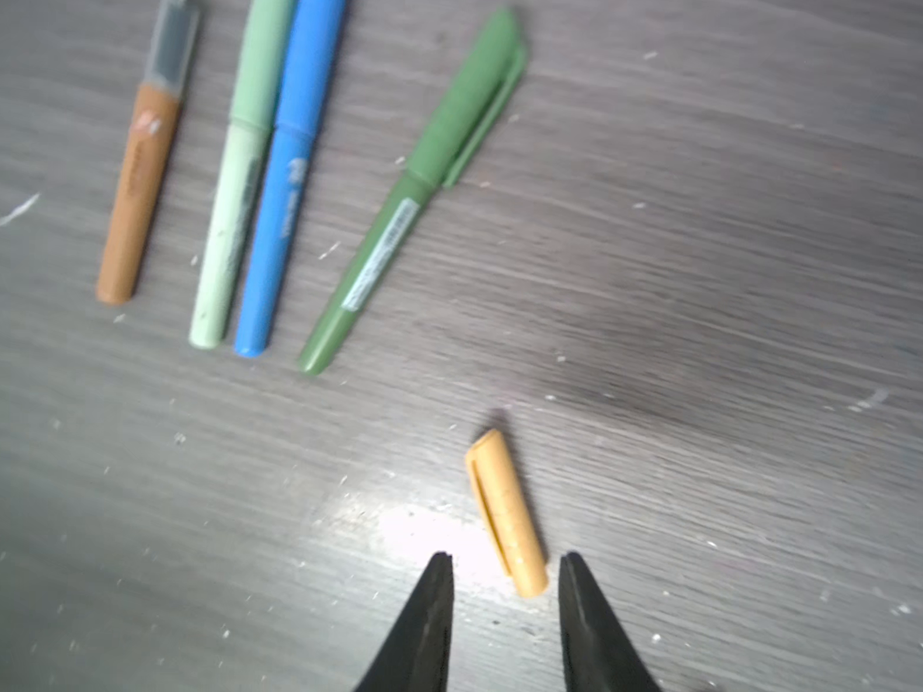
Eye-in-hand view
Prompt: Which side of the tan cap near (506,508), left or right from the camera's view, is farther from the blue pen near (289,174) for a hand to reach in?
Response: right

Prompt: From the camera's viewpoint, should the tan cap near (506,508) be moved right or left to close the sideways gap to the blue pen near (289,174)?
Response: left

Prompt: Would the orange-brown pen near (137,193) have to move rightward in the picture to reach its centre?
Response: yes

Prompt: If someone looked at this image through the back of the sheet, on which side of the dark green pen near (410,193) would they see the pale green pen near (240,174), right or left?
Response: right

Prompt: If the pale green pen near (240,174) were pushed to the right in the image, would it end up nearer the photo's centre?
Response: yes

